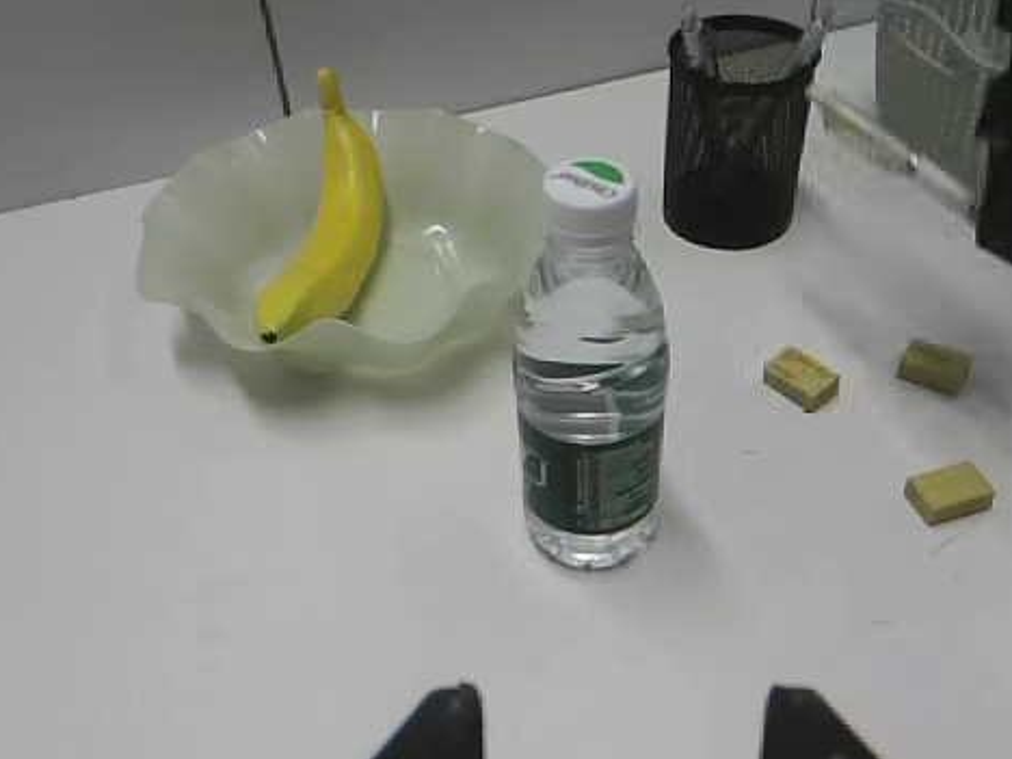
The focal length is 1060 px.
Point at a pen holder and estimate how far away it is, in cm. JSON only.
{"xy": [742, 132], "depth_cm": 56.1}
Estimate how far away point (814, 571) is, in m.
0.451
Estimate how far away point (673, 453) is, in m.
0.499
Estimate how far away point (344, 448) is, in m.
0.500
